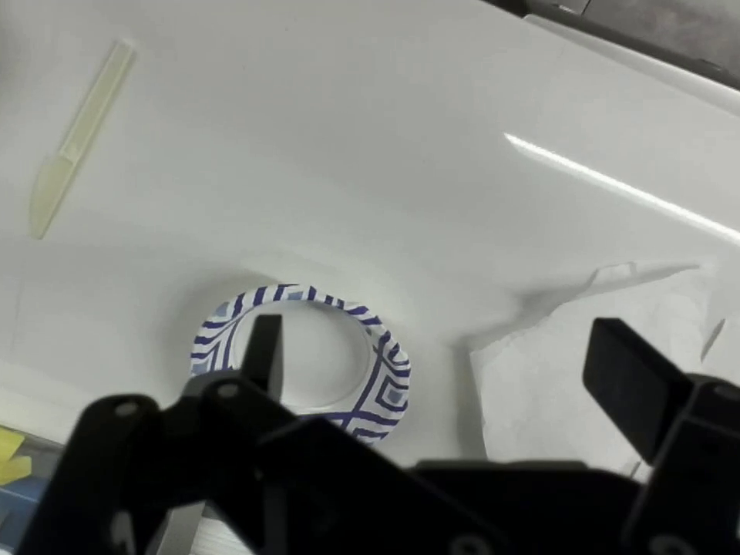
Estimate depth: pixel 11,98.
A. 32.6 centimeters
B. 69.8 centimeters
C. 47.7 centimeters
A. 32.6 centimeters
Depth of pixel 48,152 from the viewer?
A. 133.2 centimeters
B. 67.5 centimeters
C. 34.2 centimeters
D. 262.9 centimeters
C. 34.2 centimeters
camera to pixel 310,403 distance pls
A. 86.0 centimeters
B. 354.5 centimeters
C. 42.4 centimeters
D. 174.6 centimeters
C. 42.4 centimeters
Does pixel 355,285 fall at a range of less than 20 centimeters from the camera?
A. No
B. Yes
A. No
